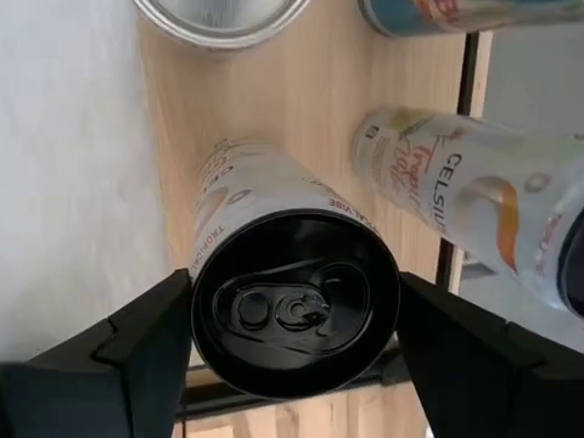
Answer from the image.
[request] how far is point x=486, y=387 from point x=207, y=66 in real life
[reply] around 21.1 centimetres
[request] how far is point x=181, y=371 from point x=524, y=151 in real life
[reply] around 13.2 centimetres
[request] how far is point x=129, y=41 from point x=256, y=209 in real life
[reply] around 17.8 centimetres
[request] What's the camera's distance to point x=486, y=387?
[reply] around 7.0 centimetres
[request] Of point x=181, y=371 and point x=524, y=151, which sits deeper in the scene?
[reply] point x=524, y=151
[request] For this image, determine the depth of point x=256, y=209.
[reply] around 9.8 centimetres
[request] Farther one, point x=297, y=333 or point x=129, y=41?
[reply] point x=129, y=41
